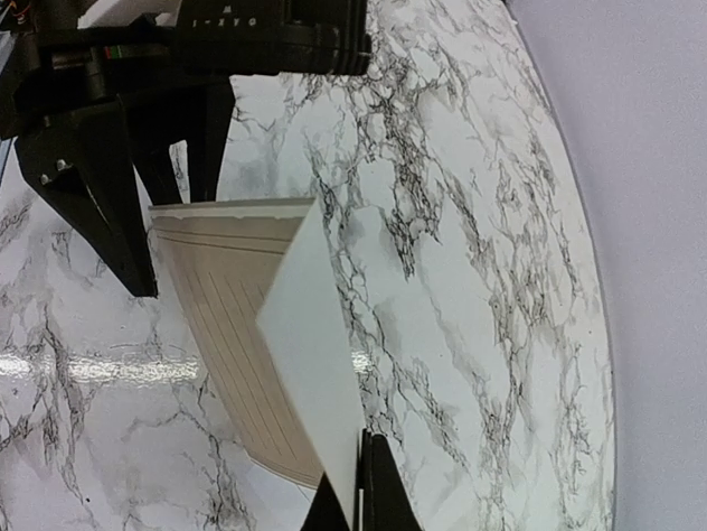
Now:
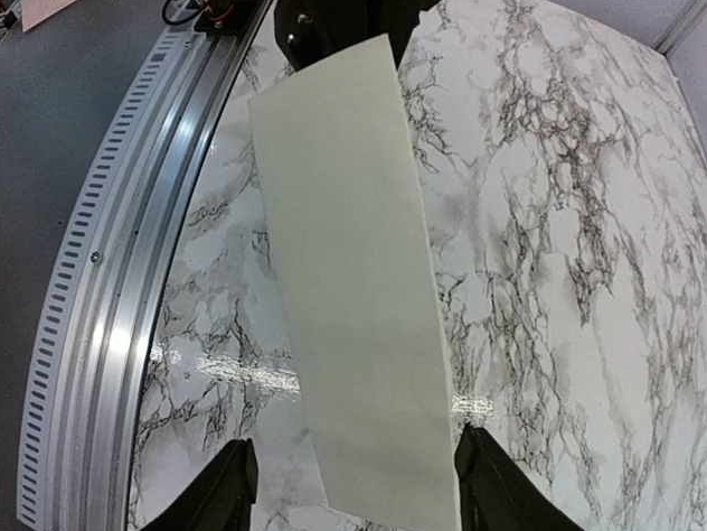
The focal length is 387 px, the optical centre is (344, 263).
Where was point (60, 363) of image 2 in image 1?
out of view
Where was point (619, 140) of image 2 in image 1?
[442, 85]
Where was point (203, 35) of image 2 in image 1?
[7, 34]
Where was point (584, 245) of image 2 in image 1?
[402, 195]
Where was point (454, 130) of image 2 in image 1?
[251, 95]
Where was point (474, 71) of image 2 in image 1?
hidden
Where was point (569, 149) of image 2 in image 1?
[383, 99]
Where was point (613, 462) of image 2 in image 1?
[469, 410]
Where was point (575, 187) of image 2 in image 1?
[389, 137]
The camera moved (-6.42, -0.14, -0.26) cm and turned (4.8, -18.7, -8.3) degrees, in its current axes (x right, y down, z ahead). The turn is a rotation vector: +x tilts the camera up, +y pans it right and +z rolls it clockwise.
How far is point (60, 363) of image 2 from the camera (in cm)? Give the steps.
Same point in image 1: out of view, so can't triangulate
Depth ≈ 27.6 cm
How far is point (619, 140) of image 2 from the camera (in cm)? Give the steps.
Same point in image 1: (442, 85)
Lens distortion: too large to triangulate
Depth ≈ 40.0 cm
